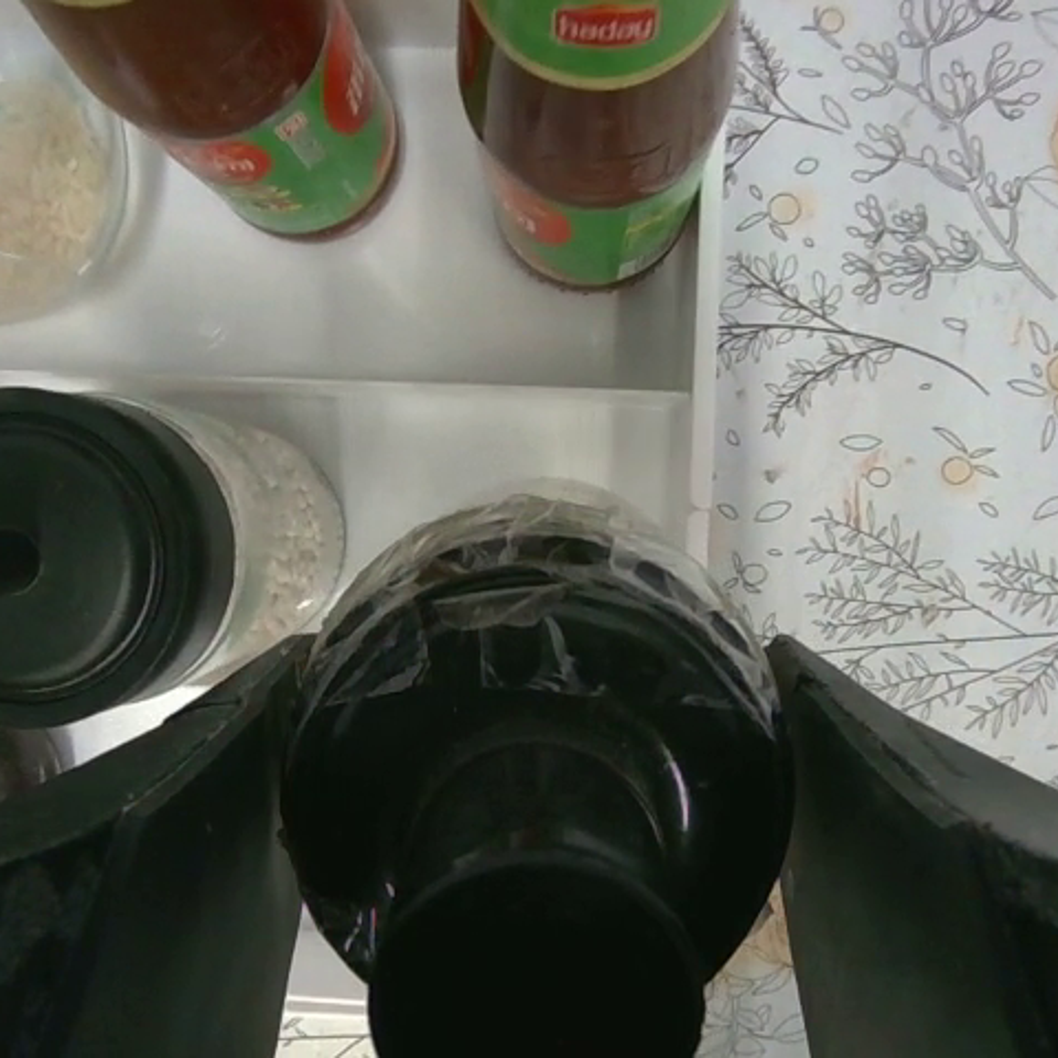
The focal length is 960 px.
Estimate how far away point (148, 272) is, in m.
0.276
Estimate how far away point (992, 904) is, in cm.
6.7
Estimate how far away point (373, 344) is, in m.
0.275
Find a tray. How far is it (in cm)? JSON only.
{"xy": [459, 380], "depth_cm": 27.5}
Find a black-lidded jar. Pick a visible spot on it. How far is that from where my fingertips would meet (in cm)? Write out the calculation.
Where the fingertips would meet: at (544, 657), depth: about 14.9 cm
Black-lidded jar: at (89, 549), depth: about 16.5 cm
Ahead = object depth - fingertip depth = 16.5 - 14.9 = 1.6 cm
Right of the fingertips: about -7.9 cm
Down from the fingertips: about -1.7 cm
Total distance = sqrt(ahead^2 + right^2 + down^2) = sqrt(1.6^2 + (-7.9)^2 + (-1.7)^2) = 8.2 cm
